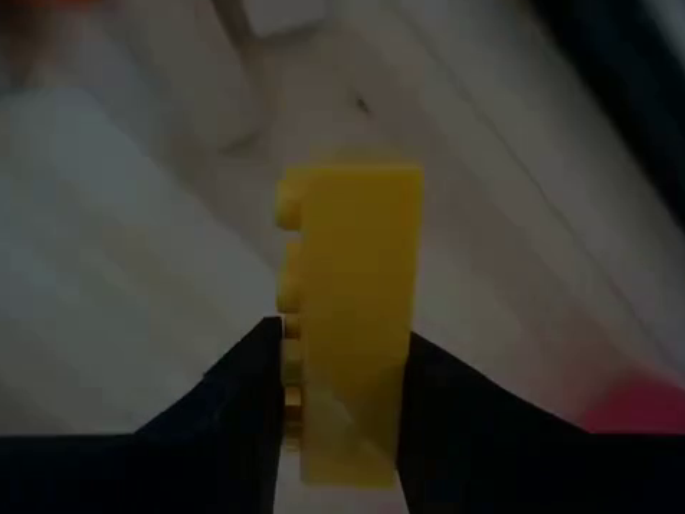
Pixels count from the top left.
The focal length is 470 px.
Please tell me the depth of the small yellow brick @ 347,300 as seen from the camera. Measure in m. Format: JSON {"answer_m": 0.084}
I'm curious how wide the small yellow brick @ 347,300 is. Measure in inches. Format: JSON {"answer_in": 1.0}
